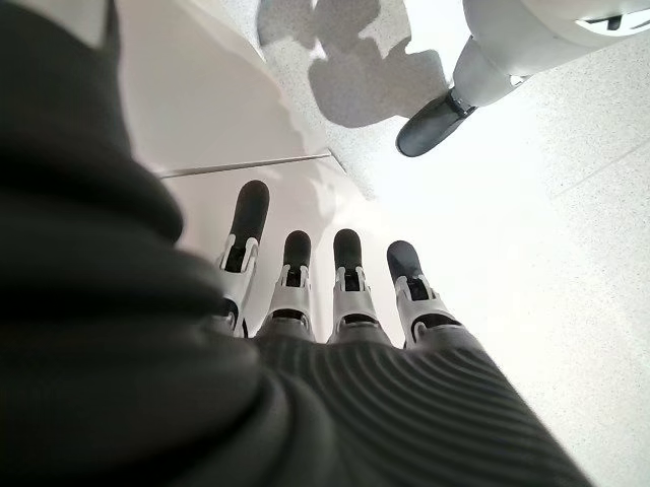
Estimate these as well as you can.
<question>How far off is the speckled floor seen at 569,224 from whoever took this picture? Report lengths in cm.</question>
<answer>50.4 cm</answer>
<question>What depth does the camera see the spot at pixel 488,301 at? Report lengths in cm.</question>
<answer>57.4 cm</answer>
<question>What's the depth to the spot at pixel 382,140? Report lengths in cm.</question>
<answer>54.3 cm</answer>
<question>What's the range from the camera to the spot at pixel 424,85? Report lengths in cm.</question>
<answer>50.4 cm</answer>
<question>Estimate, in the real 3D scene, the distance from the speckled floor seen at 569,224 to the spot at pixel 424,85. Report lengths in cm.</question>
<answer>33.8 cm</answer>
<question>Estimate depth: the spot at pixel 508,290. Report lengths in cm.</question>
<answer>56.0 cm</answer>
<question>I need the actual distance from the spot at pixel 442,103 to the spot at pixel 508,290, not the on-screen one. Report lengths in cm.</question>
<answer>35.8 cm</answer>
